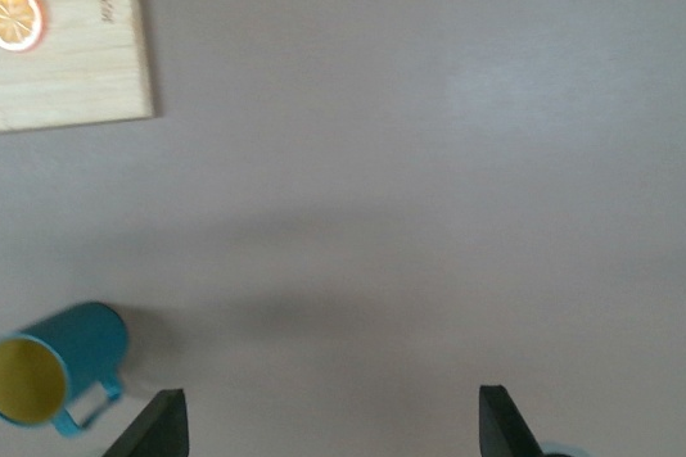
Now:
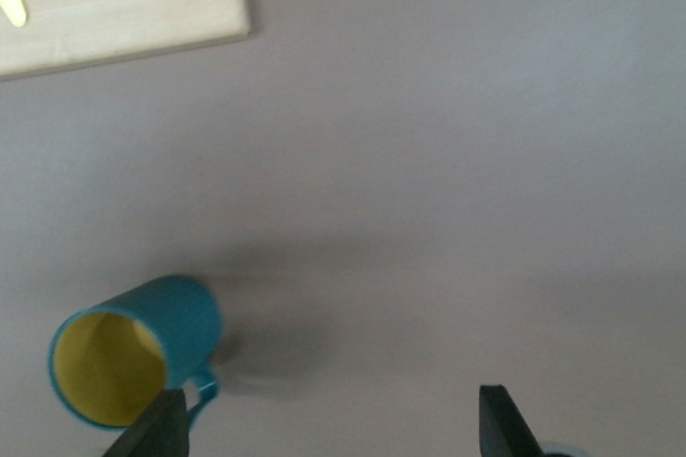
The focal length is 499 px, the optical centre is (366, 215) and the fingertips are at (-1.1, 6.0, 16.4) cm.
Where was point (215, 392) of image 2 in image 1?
[119, 393]
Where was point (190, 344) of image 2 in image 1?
[92, 360]
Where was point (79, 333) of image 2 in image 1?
[3, 353]
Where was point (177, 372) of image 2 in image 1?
[77, 383]
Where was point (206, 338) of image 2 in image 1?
[112, 352]
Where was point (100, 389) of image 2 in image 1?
[22, 397]
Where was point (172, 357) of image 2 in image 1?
[72, 372]
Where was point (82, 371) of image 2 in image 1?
[6, 383]
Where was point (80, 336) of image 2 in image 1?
[4, 356]
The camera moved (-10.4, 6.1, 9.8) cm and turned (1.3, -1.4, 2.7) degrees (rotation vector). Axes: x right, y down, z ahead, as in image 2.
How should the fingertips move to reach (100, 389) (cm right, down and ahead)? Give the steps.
In image 1: (22, 397)
Lens distortion: too large to triangulate
Depth by eye ~ 33.5 cm
Right of the camera ~ -18.1 cm
Down from the camera ~ 11.9 cm
Offset = (right, down, depth) - fingertips = (-18.1, 11.9, 33.5) - (-1.1, 6.0, 16.4) = (-17.0, 5.9, 17.1) cm
Would the fingertips close on that exact spot? no
